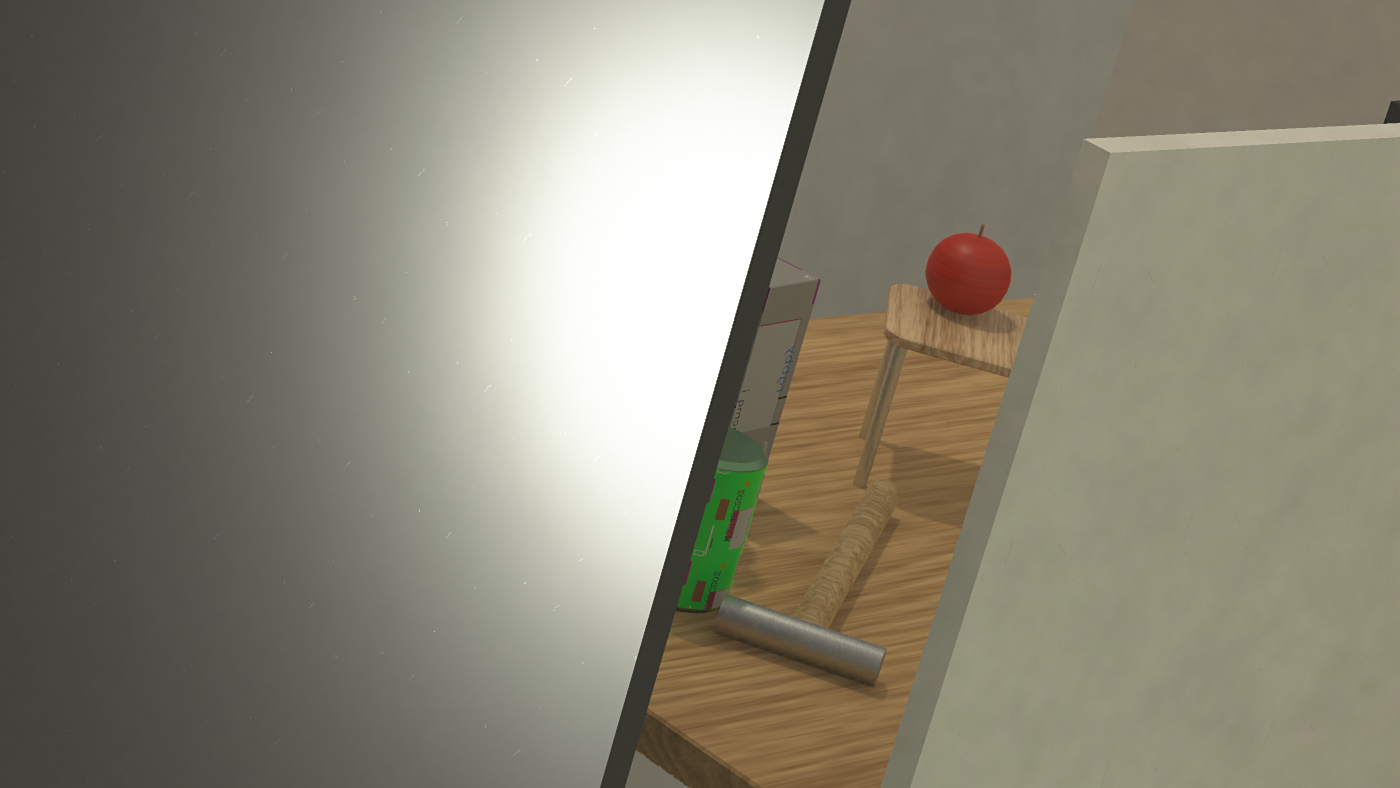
Operator: how far away is the hammer at 821,602 from the camera in this shot
Give it in metres. Digits only.
Robot: 2.61
Operator: Which lies at a shorter distance from the camera: the spot at 938,288 or the spot at 507,238?
Robot: spot at 507,238
Operator: Give me the depth of the spot at 921,261. Give it in metres. Digits only.
Robot: 3.88
Operator: I'd like the distance from the camera to the spot at 889,342. Give it in metres. Digits only.
Robot: 2.97
Operator: What's the depth of the spot at 634,147 in this frame, in metres? Digits only.
Robot: 2.03
Operator: What's the depth to the spot at 814,336, in metres? Digits only.
Robot: 3.18
Operator: Measure the hammer at 821,602 to the spot at 814,337, straight line. Give it in metres. Digits only.
Robot: 0.60
Operator: The spot at 814,337 — depth, in metres? Digits only.
Robot: 3.18
